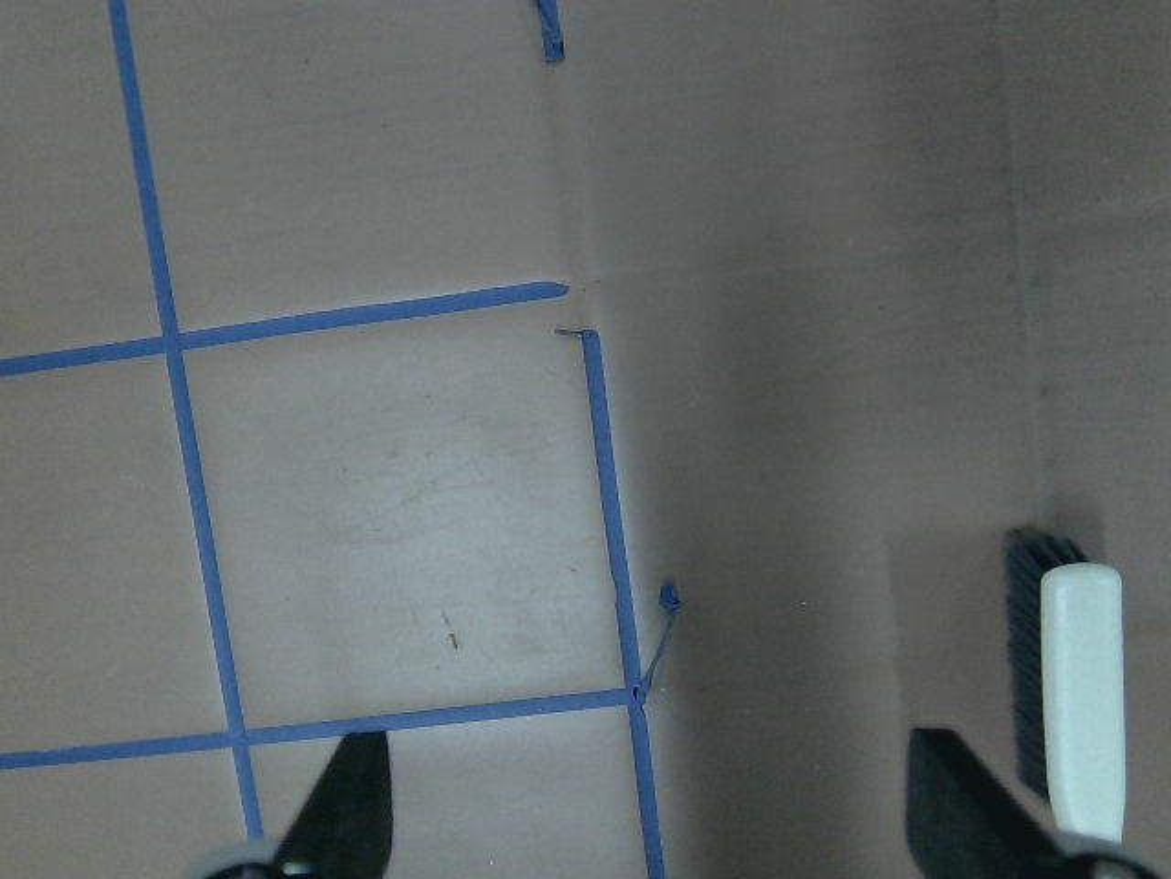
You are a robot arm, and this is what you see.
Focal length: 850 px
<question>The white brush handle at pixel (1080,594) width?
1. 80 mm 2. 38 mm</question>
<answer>2. 38 mm</answer>
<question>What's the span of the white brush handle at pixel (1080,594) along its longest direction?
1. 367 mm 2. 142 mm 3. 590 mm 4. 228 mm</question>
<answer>2. 142 mm</answer>
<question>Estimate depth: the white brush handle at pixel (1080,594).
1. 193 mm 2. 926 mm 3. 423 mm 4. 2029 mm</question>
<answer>3. 423 mm</answer>
